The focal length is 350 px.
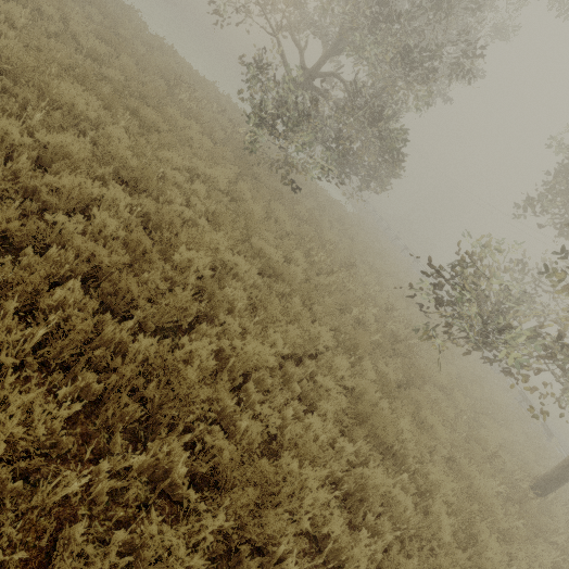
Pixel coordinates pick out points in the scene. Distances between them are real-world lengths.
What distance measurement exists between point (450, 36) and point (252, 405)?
19077 mm

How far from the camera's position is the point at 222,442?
11.6 ft

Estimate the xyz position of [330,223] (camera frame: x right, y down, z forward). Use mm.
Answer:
(2168, -2891, 15843)

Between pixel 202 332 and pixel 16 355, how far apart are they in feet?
6.53

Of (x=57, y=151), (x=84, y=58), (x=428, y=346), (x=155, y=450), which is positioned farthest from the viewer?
(x=428, y=346)

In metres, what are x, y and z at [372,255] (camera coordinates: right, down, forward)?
(4.74, -1.59, 18.19)

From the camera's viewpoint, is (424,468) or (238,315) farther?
(424,468)

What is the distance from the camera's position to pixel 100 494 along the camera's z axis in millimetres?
2842

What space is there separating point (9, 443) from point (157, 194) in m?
4.83

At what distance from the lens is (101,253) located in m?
3.97

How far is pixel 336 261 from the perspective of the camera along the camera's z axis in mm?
11551

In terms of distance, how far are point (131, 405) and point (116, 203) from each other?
300 cm

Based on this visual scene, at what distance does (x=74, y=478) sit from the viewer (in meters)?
2.52

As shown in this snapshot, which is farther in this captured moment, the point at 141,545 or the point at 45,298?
the point at 45,298

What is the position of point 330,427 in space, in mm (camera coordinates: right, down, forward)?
(676, 2025, 5118)

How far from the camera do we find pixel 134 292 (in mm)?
3989

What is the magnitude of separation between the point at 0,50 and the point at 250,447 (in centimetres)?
757

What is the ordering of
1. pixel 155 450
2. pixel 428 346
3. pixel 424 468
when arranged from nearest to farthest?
pixel 155 450 < pixel 424 468 < pixel 428 346

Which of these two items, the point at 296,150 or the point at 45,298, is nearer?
the point at 45,298

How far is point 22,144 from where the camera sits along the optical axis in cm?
456

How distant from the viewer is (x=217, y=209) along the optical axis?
7.21m

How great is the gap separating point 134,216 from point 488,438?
10671 millimetres

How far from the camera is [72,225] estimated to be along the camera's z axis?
4096 mm
